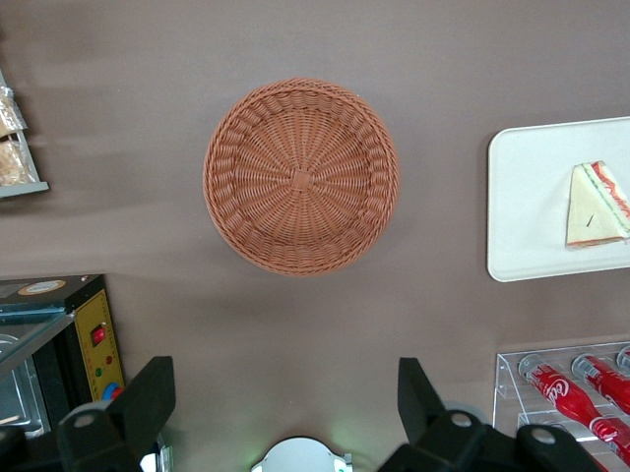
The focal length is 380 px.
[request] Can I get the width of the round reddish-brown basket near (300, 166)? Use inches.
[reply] Just about 11 in.
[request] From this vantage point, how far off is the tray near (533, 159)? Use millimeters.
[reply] 638 mm from the camera.
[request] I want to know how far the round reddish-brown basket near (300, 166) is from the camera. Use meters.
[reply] Maybe 0.61 m.
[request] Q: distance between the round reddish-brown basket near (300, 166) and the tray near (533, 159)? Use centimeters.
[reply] My estimate is 39 cm.
